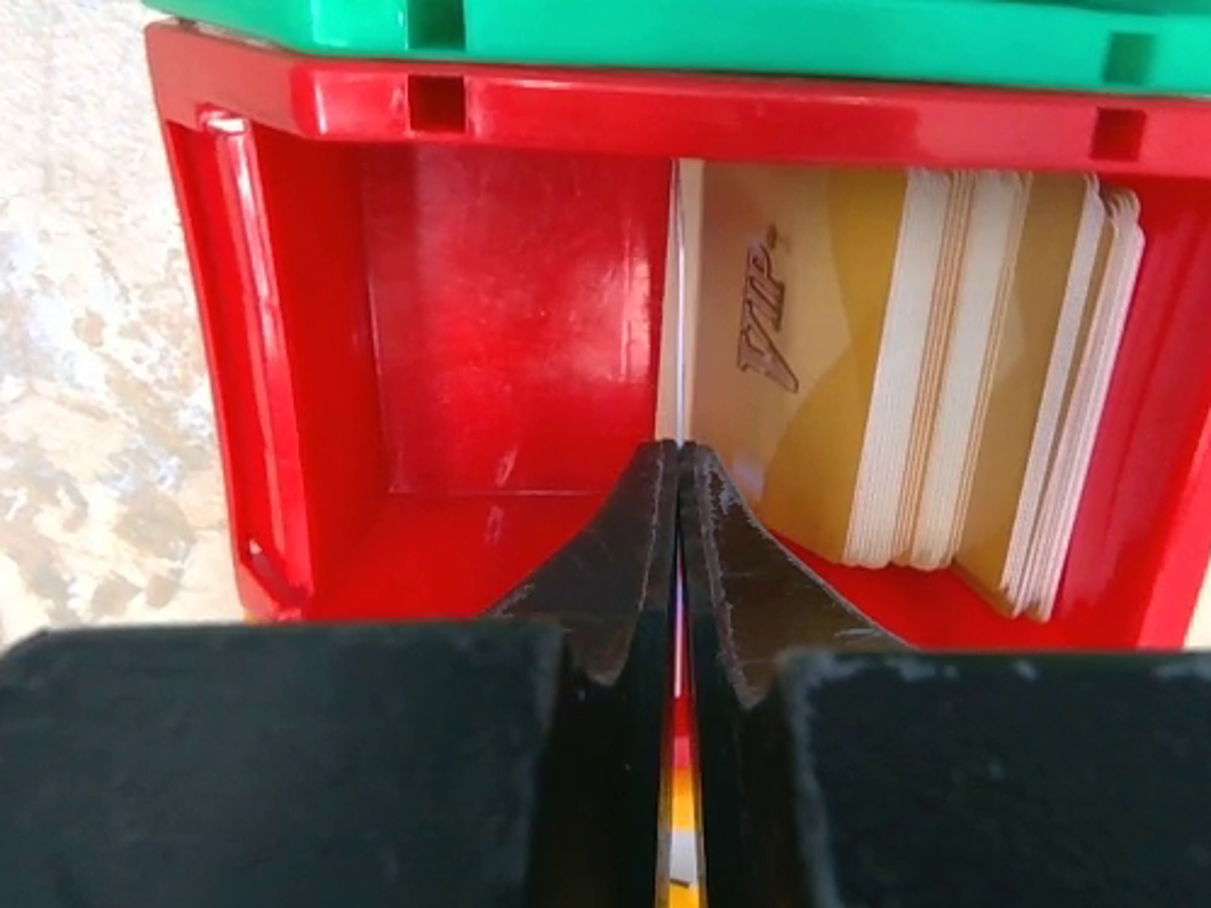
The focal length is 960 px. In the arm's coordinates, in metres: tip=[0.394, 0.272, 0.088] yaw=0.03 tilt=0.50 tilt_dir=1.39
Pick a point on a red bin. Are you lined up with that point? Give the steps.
Red bin: at (282, 360)
Going straight down, the gripper lands at: (649, 311)
Offset right in the image ≈ -0.067 m
Offset up in the image ≈ 0.008 m, ignoring height (the point only appears below the landing spot because of the viewpoint)
Image right, in the arm's axes = (cos(yaw), sin(yaw)) = (cos(0.03), sin(0.03)) = (1.000, 0.030)
Image up, in the arm's axes = (-sin(yaw), cos(yaw)) = (-0.030, 1.000)
Move = offset right * image right + offset up * image up = -0.067 * (1.000, 0.030) + 0.008 * (-0.030, 1.000) = (-0.067, 0.006) m
Target = tip + move = (0.394, 0.272) + (-0.067, 0.006) = (0.327, 0.278) m
Distance to move = sqrt((-0.067)^2 + 0.006^2) = 0.067 m
Lined up (within 0.02 m)? 0.067 >= 0.02, so no
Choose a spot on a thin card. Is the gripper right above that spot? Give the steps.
Thin card: at (673, 275)
Going straight down, the gripper lands at: (649, 311)
Offset right in the image ≈ 0.005 m
Offset up in the image ≈ 0.010 m
Image right, in the arm's axes = (cos(yaw), sin(yaw)) = (cos(0.03), sin(0.03)) = (1.000, 0.030)
Image up, in the arm's axes = (-sin(yaw), cos(yaw)) = (-0.030, 1.000)
Move = offset right * image right + offset up * image up = 0.005 * (1.000, 0.030) + 0.010 * (-0.030, 1.000) = (0.005, 0.010) m
Target = tip + move = (0.394, 0.272) + (0.005, 0.010) = (0.399, 0.282) m
Distance to move = sqrt(0.005^2 + 0.010^2) = 0.011 m
Lined up (within 0.02 m)? 0.011 < 0.02, so yes
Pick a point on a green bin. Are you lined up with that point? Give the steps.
Green bin: at (743, 25)
Going straight down, the gripper lands at: (649, 311)
Offset right in the image ≈ 0.008 m
Offset up in the image ≈ 0.066 m
Image right, in the arm's axes = (cos(yaw), sin(yaw)) = (cos(0.03), sin(0.03)) = (1.000, 0.030)
Image up, in the arm's axes = (-sin(yaw), cos(yaw)) = (-0.030, 1.000)
Move = offset right * image right + offset up * image up = 0.008 * (1.000, 0.030) + 0.066 * (-0.030, 1.000) = (0.006, 0.066) m
Target = tip + move = (0.394, 0.272) + (0.006, 0.066) = (0.400, 0.338) m
Distance to move = sqrt(0.006^2 + 0.066^2) = 0.066 m
Lined up (within 0.02 m)? 0.066 >= 0.02, so no
